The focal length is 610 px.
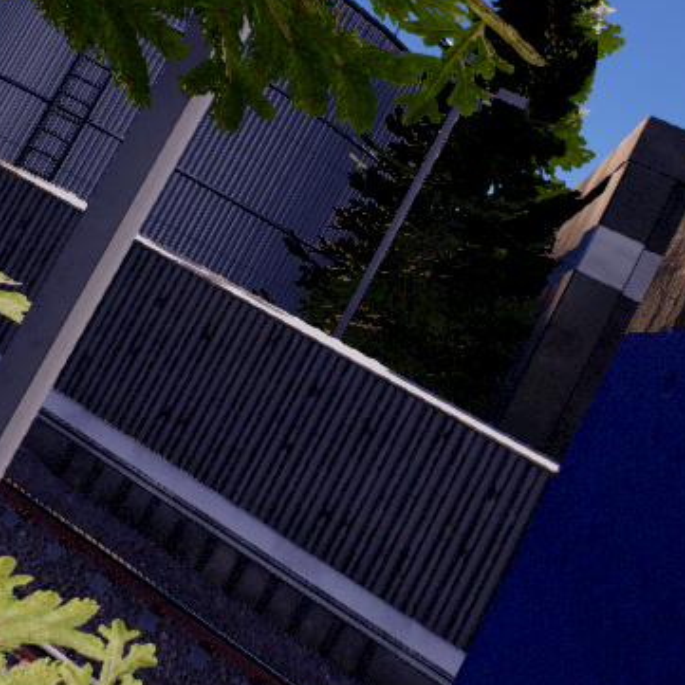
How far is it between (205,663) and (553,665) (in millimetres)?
7946

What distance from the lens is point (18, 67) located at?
14.5m

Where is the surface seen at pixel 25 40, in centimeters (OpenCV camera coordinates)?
(-830, -789, 1449)

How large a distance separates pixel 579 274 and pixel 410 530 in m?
6.66

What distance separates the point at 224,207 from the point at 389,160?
4374 millimetres

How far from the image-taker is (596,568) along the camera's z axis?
3.92 feet

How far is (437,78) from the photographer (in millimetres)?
1495

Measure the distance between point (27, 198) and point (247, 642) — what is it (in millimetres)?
7093

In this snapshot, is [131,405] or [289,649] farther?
[289,649]

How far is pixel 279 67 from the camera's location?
1.56 metres

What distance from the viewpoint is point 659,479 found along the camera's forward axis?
3.66ft

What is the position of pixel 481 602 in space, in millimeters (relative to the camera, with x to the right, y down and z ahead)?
(1638, 3033, 7962)

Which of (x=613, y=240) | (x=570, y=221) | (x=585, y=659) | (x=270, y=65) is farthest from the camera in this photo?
(x=570, y=221)

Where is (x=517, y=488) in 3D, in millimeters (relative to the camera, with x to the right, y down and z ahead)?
(2109, 1705, 7891)

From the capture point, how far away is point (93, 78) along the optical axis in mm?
14133

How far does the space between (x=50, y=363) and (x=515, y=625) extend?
2.01 m

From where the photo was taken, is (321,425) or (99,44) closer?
(99,44)

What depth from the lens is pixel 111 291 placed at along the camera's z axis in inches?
337

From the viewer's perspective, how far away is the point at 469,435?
26.0 ft

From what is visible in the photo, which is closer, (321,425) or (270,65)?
(270,65)

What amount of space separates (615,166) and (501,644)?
13362 millimetres

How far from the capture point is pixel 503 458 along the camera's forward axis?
7.91m

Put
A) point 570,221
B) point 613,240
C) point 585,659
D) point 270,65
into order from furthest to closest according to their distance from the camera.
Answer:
point 570,221 → point 613,240 → point 270,65 → point 585,659
